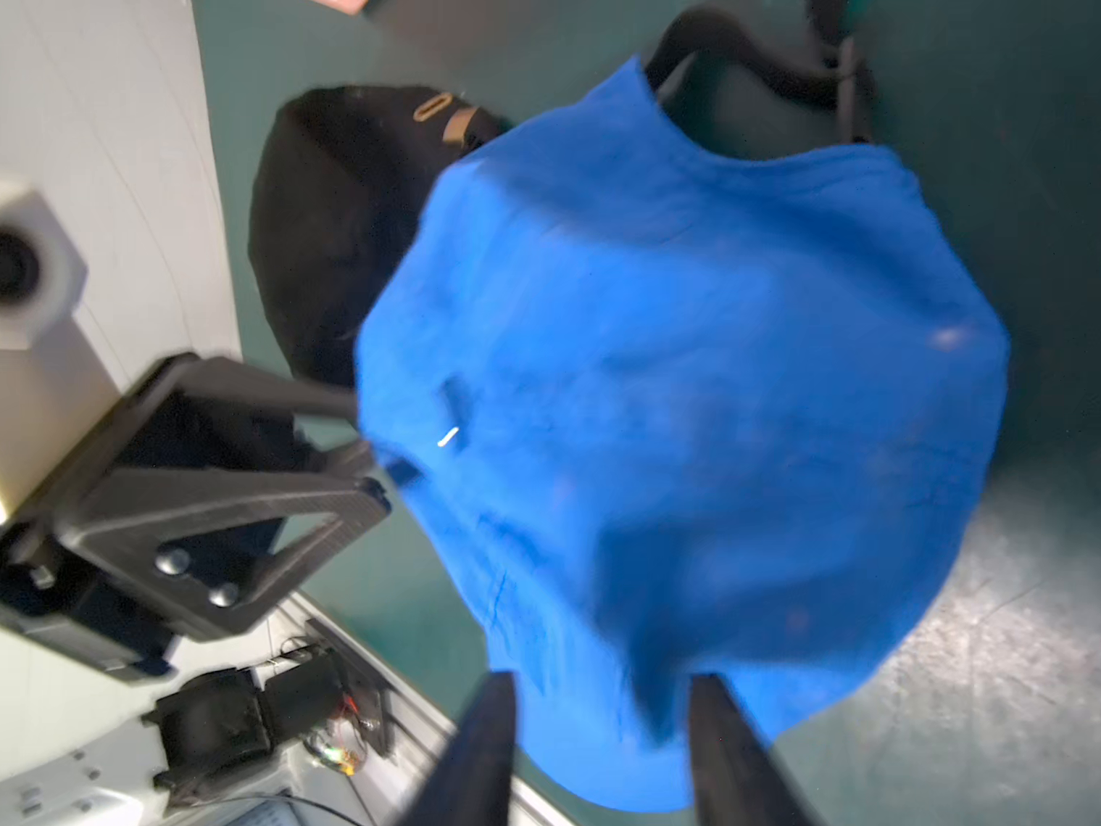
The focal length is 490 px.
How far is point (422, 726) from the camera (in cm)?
38.6
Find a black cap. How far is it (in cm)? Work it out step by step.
Pixel: (333, 225)
Opposite edges: (269, 322), (414, 86)
Size in the image = √((414 − 269)² + (322 − 86)²) = 277 px
True size ≈ 14.5 cm
Distance = focal length × true size / size in the image = 490 × 14.5 / 277 = 25.6 cm
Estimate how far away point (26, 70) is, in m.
0.52
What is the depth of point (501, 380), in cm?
12.5
